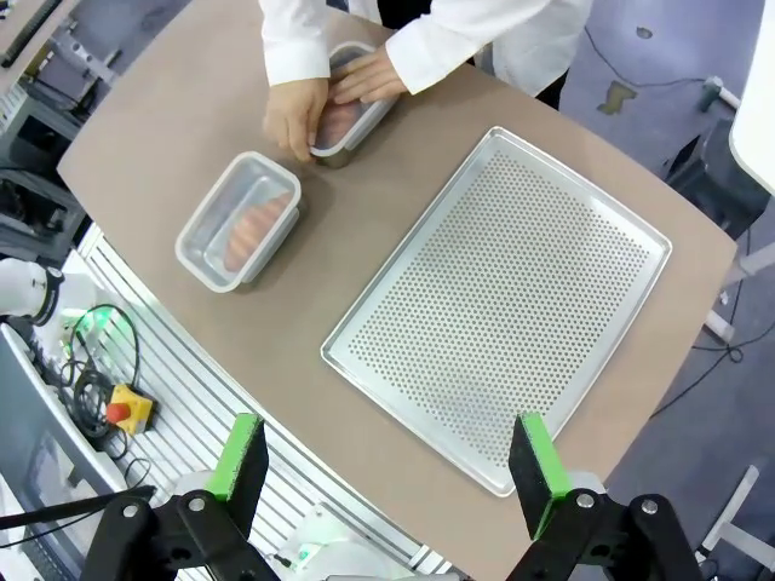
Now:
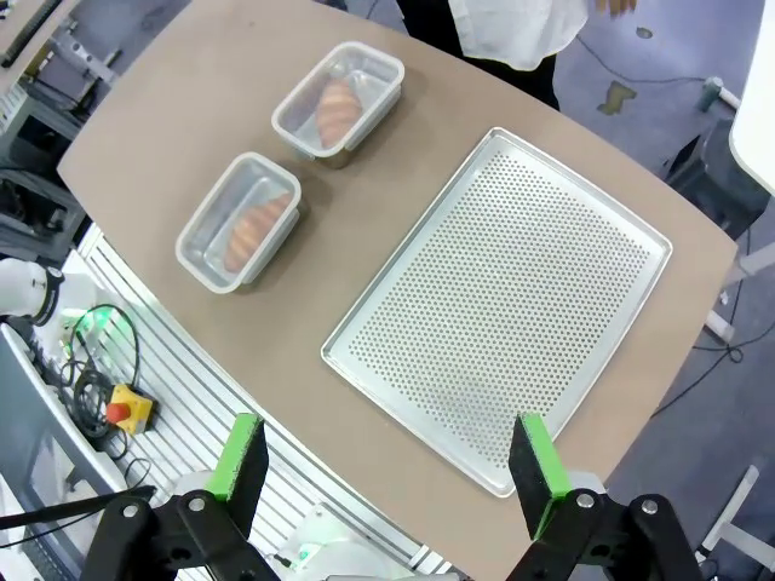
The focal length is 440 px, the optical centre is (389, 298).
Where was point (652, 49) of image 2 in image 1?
[651, 49]
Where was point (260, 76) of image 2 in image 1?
[261, 76]
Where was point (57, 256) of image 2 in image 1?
[57, 256]
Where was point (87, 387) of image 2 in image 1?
[87, 387]
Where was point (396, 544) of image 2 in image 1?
[396, 543]
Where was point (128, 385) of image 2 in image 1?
[128, 385]
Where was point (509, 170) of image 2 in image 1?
[509, 169]
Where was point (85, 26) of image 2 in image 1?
[85, 26]
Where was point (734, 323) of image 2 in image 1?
[734, 323]
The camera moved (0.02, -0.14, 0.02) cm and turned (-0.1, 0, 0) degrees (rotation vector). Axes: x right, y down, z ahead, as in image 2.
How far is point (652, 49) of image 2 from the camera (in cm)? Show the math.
Same point in image 1: (651, 49)
Lens distortion: too large to triangulate
Estimated depth ≈ 146.9 cm
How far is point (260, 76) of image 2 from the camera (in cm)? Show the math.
Same point in image 1: (261, 76)
Lens distortion: too large to triangulate
Estimated depth ≈ 68.9 cm
